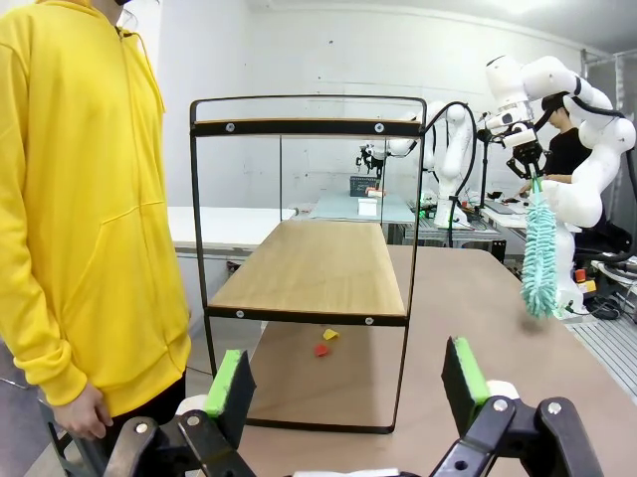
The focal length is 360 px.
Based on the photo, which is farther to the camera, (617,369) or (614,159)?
(614,159)

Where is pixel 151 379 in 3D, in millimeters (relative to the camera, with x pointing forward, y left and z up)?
(526, 277, -224)

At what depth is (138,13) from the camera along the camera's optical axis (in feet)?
5.096

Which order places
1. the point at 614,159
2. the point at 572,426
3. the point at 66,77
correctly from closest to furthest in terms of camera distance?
the point at 572,426, the point at 66,77, the point at 614,159

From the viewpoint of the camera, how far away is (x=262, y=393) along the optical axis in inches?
17.88

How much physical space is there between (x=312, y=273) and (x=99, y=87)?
0.376m

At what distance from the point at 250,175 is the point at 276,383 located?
10.945ft

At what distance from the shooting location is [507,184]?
3.507 metres

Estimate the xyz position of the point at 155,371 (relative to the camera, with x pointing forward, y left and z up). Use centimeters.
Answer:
(53.5, 27.2, -21.2)

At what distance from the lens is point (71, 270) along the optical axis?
39.1cm

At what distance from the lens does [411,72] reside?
131.28 inches

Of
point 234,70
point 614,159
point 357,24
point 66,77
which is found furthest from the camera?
point 357,24

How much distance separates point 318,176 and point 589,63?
3.622 meters

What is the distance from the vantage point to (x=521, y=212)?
7.304 ft

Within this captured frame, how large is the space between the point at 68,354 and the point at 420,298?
0.662 meters

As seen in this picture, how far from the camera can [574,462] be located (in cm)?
6.0

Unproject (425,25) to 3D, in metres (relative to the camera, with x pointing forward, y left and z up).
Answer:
(3.203, -1.122, 2.309)

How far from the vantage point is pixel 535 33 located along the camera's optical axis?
308.4 centimetres

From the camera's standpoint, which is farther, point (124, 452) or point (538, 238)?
point (538, 238)

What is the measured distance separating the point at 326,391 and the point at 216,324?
1961 mm

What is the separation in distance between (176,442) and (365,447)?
334 millimetres

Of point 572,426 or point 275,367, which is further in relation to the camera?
point 275,367

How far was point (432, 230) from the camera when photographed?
204.5cm
